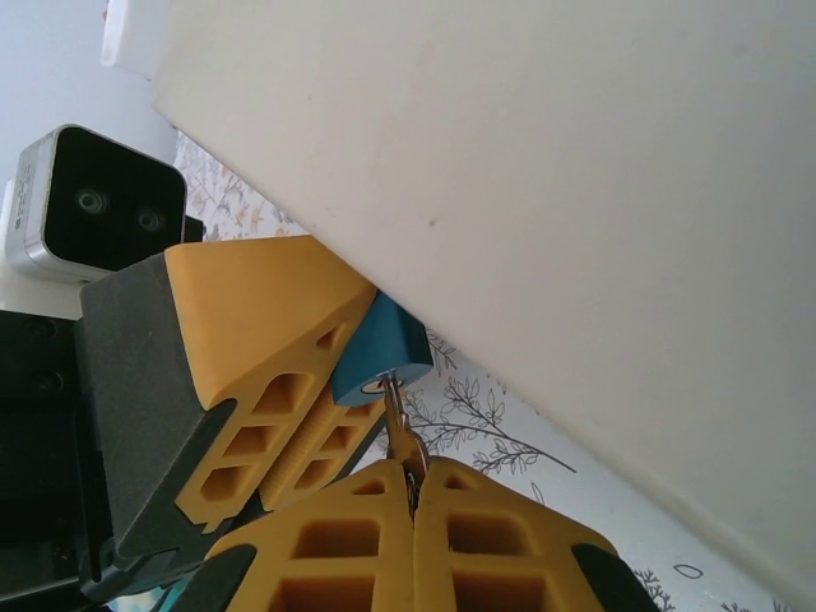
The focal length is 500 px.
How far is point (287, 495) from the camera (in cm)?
11.9
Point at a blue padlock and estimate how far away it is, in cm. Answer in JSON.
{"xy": [378, 347], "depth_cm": 9.6}
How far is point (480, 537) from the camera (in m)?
0.074
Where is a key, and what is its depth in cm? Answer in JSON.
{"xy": [399, 423], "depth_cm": 9.4}
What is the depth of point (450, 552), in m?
0.063
